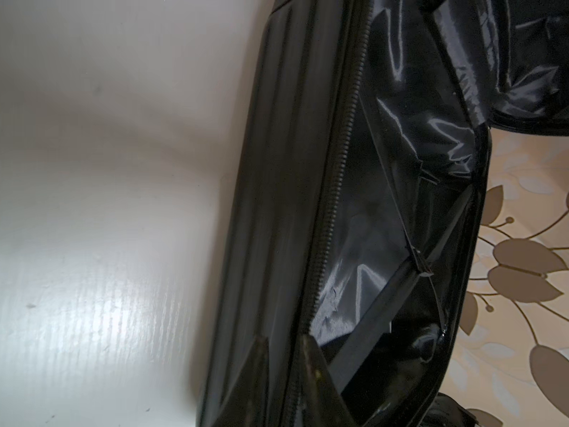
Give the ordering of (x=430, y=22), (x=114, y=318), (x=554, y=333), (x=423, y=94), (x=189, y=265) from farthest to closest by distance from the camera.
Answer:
(x=554, y=333)
(x=423, y=94)
(x=430, y=22)
(x=189, y=265)
(x=114, y=318)

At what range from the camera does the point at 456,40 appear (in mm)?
215

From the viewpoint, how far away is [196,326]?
0.18 meters

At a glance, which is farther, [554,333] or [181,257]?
[554,333]

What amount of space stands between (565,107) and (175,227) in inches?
18.93

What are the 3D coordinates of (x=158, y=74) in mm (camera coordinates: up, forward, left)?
(74, 135, 71)

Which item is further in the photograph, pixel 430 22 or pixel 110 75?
pixel 430 22

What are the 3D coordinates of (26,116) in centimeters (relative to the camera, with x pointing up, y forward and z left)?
(4.0, 10.4, 11.3)

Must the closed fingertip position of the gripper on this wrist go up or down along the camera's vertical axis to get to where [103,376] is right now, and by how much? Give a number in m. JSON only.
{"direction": "down", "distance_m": 0.041}

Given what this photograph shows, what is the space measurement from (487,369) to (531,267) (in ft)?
0.93

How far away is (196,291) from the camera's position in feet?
0.57

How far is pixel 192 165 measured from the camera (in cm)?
15.7

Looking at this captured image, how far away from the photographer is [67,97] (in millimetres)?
112

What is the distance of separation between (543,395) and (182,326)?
86.6cm

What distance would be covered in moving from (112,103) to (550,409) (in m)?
0.97

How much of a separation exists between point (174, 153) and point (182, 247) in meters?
0.06

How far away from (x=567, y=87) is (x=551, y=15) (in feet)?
0.33

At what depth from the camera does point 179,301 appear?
6.59 inches

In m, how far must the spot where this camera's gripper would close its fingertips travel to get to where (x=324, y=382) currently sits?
0.03

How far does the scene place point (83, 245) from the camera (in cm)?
12.6

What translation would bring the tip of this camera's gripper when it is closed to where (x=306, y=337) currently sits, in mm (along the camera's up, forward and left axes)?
(7, -7, -8)

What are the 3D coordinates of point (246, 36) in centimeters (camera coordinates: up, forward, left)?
(11.6, 16.6, 2.7)

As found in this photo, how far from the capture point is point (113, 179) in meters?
0.13

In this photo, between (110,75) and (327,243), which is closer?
(327,243)

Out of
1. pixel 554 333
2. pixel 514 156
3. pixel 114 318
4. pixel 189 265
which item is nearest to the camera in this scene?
pixel 114 318

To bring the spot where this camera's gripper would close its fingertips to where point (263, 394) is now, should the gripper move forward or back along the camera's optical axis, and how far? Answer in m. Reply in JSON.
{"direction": "back", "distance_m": 0.023}

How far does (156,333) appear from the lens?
0.525 feet
